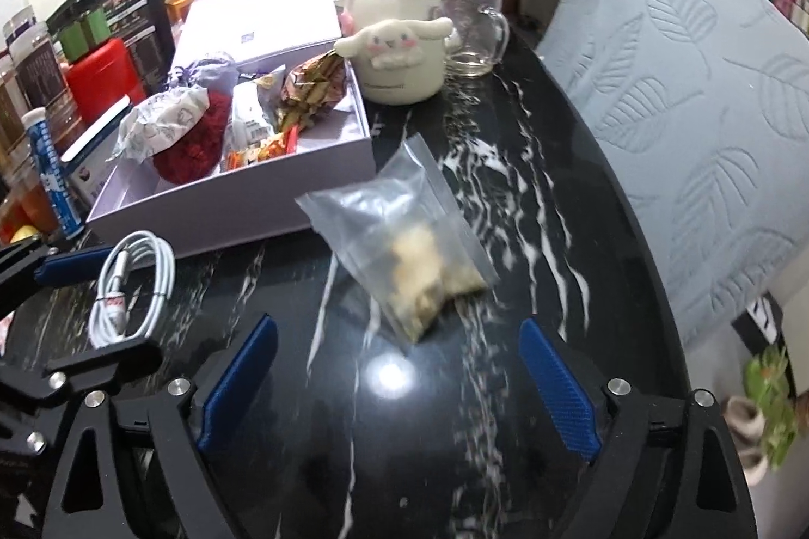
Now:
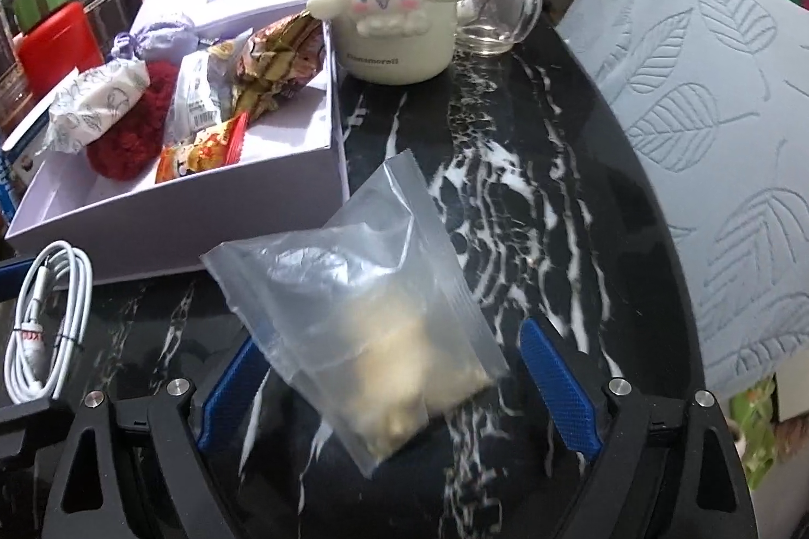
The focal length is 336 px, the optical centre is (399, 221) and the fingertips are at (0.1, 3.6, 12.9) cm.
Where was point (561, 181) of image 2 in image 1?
[530, 161]
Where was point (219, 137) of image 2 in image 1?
[280, 142]
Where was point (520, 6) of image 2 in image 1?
[493, 34]
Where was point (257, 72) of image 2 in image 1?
[299, 97]
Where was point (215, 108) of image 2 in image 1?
[268, 124]
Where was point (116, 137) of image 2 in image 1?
[184, 147]
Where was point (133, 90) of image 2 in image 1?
[197, 111]
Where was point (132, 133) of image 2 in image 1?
[197, 145]
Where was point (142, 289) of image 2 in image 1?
[218, 256]
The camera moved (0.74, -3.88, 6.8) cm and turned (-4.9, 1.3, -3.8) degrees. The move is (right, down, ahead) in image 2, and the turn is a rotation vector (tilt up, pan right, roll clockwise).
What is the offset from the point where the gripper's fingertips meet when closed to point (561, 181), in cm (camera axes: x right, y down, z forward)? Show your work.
Same point in image 1: (530, 161)
Lens distortion: small
With the camera's turn undone = (530, 161) rotated by (4.9, -1.3, 3.8) degrees = (528, 140)
Parallax in y = 140 - 181 = -41 px
Pixels from centre = 140 - 221 = -81 px
Depth = (focal length × move down - pixels from centre × move ahead) / parallax = (336 × (-3.88) - (-81) × 6.8) / (-41) = (-1303.68 - (-550.8)) / (-41) = -752.88 / (-41) = 18.4 cm
Right of the camera ≈ 9.8 cm
Down from the camera ≈ -2.4 cm
From the fingertips = (right, down, depth) - fingertips = (9.8, -2.4, 18.4) - (0.1, 3.6, 12.9) = (9.7, -6.0, 5.5) cm
Would closing now pinch that exact spot? no
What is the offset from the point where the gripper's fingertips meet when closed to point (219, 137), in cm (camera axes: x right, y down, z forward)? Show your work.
Same point in image 1: (280, 142)
Lens distortion: too large to triangulate
Depth by eye ≈ 15.8 cm
Right of the camera ≈ -9.6 cm
Down from the camera ≈ -4.5 cm
From the fingertips = (right, down, depth) - fingertips = (-9.6, -4.5, 15.8) - (0.1, 3.6, 12.9) = (-9.7, -8.1, 2.9) cm
Would closing now pinch that exact spot? no
